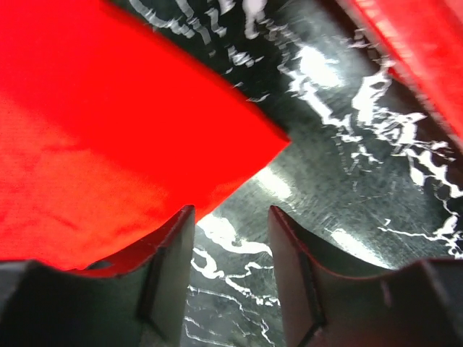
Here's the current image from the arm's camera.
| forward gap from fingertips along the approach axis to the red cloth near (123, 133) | 0.059 metres |
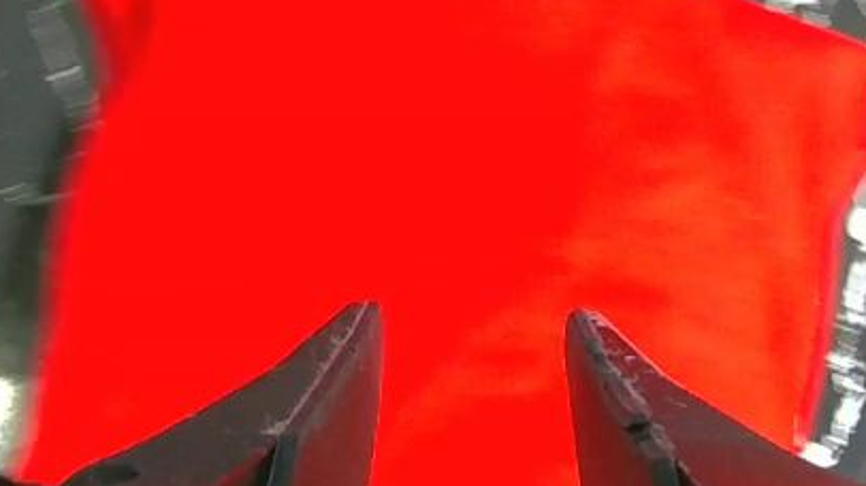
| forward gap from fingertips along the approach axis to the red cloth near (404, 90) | 0.112 metres |
